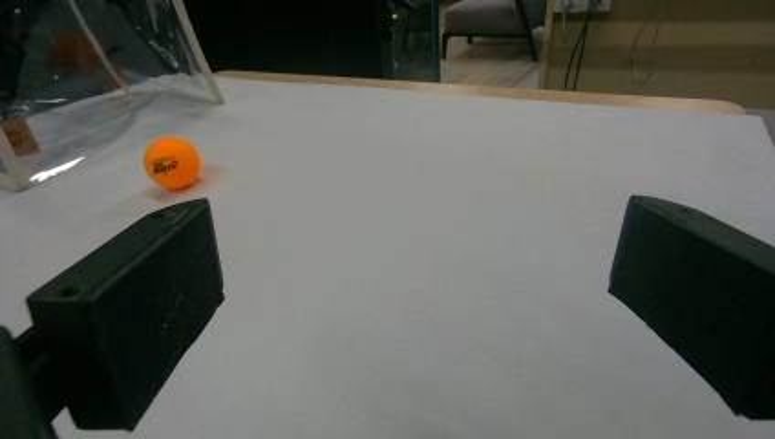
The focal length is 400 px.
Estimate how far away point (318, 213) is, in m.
0.270
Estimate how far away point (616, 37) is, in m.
1.245
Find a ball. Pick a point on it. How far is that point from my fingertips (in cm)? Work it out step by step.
Where the fingertips would meet: pixel (418, 242), depth ~ 11.2 cm
Ball: pixel (172, 163), depth ~ 29.6 cm
Forward = object depth - fingertip depth = 29.6 - 11.2 = 18.4 cm
Right of the fingertips ~ -16.9 cm
Down from the fingertips ~ -4.8 cm
Distance = sqrt(forward**2 + right**2 + down**2) = sqrt(18.4**2 + (-16.9)**2 + (-4.8)**2) = 25.4 cm
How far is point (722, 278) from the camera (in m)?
0.065
